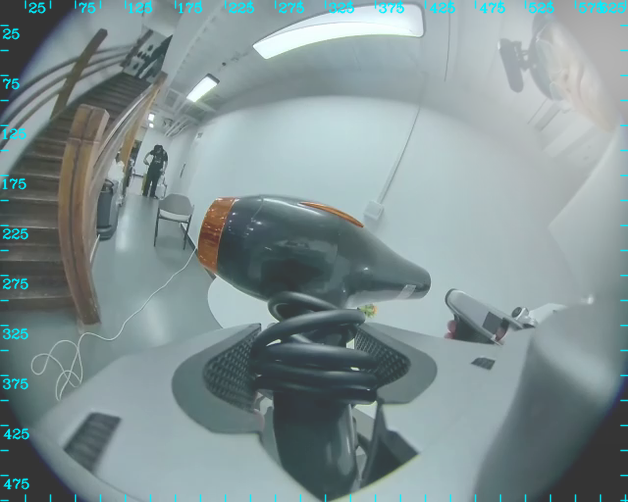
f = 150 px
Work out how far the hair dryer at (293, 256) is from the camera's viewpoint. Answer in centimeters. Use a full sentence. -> The scene depth at the hair dryer at (293, 256) is 9.7 cm.
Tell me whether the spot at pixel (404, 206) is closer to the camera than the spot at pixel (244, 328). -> nope
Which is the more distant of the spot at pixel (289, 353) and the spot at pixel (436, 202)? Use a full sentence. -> In terms of distance to the camera, between the spot at pixel (289, 353) and the spot at pixel (436, 202) the larger belongs to the spot at pixel (436, 202).
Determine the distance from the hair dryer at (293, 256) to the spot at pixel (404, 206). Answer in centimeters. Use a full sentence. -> From the hair dryer at (293, 256) to the spot at pixel (404, 206) it is 82.5 cm.
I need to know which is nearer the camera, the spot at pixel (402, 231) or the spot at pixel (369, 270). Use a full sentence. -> Comparing how far the spot at pixel (402, 231) and the spot at pixel (369, 270) are from the camera, the nearer is the spot at pixel (369, 270).
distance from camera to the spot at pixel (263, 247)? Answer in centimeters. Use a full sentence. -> Measured from the camera, the spot at pixel (263, 247) is 9.5 cm away.
